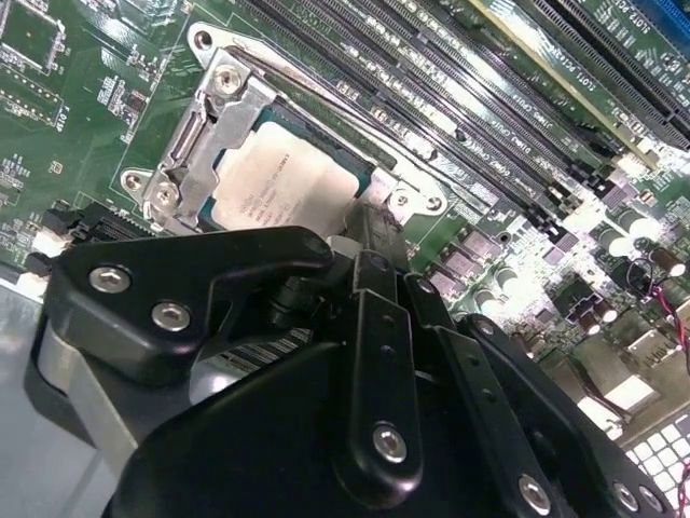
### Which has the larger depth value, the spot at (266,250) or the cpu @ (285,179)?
The cpu @ (285,179)

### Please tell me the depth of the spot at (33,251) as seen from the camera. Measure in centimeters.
Approximately 15.1 centimeters

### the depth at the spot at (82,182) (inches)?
Approximately 6.1 inches

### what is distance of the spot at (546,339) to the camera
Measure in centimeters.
Approximately 19.1 centimeters

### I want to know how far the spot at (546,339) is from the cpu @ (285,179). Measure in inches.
Approximately 5.3 inches

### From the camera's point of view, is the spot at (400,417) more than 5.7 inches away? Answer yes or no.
No

